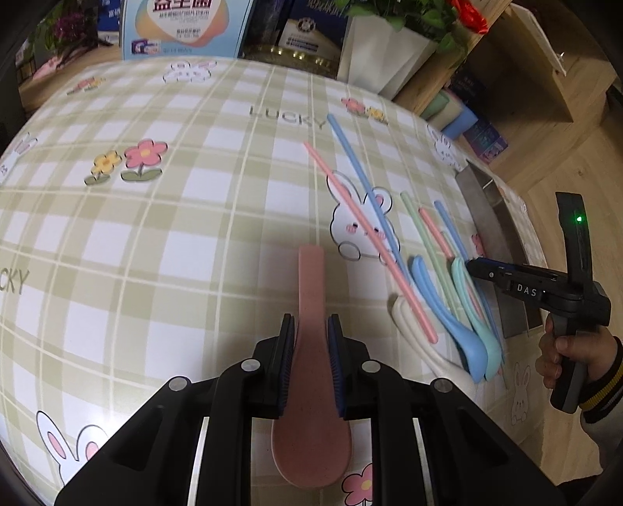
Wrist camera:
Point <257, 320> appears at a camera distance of 14.2 centimeters.
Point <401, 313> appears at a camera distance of 17.9 centimeters.
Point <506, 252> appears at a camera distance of 23.7 centimeters.
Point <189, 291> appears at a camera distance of 13.4 centimeters.
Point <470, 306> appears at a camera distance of 20.9 centimeters.
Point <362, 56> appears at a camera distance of 30.0 centimeters.
